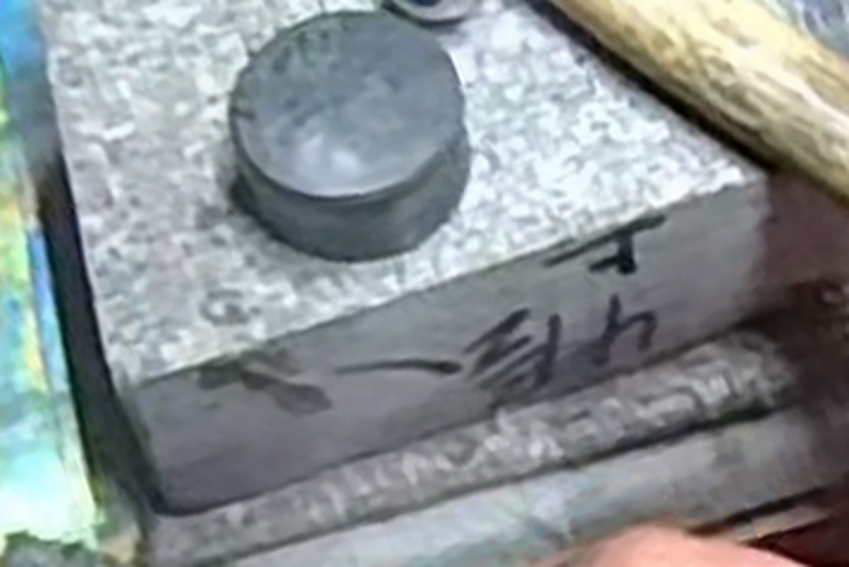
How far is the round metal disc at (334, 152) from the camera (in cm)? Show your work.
Edges: (348, 9), (348, 262)
Real span ≈ 4.2 cm
Span in pixels = 262 − 9 = 253 px
Focal length ≈ 1810 px
Depth = focal length × real span / span in pixels = 1810 × 4.2 / 253 = 30.0 cm
